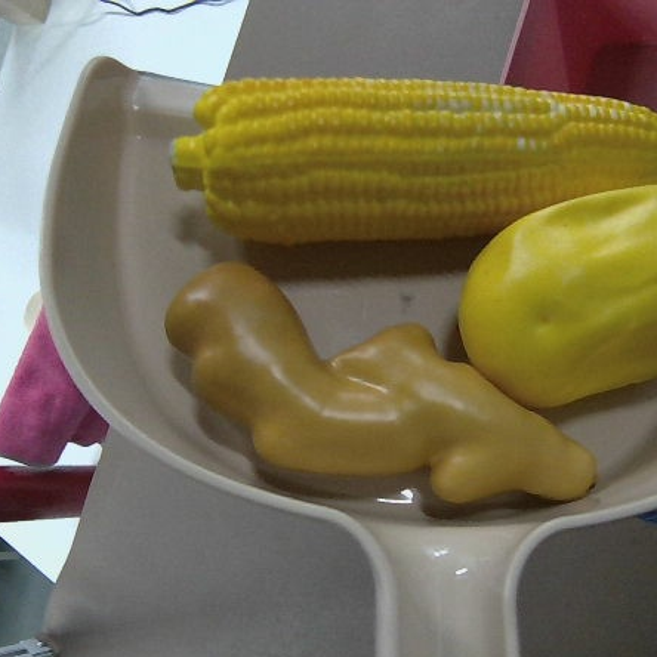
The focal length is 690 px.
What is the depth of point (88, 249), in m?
0.211
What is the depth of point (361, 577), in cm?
55.0
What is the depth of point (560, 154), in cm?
20.8
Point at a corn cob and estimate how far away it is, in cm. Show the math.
Pixel: (296, 162)
Endpoints: (446, 82), (446, 236)
Apparent span = 236 - 82 = 154 px
True span: about 4.6 cm
Distance = focal length * true span / apparent span = 690 * 4.6 / 154 = 20.6 cm
